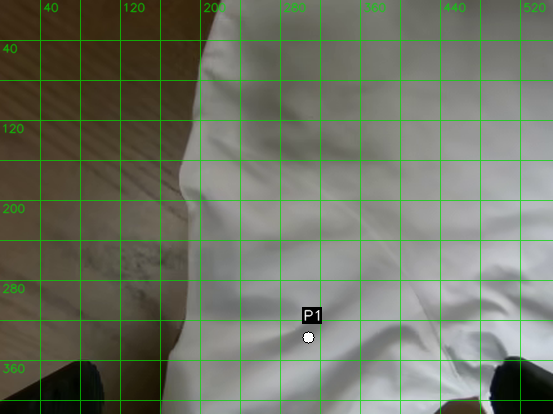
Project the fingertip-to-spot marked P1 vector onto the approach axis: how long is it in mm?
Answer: The spot marked P1: 120 millimetres.
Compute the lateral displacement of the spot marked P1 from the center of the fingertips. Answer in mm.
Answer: About 6 millimetres to the right.
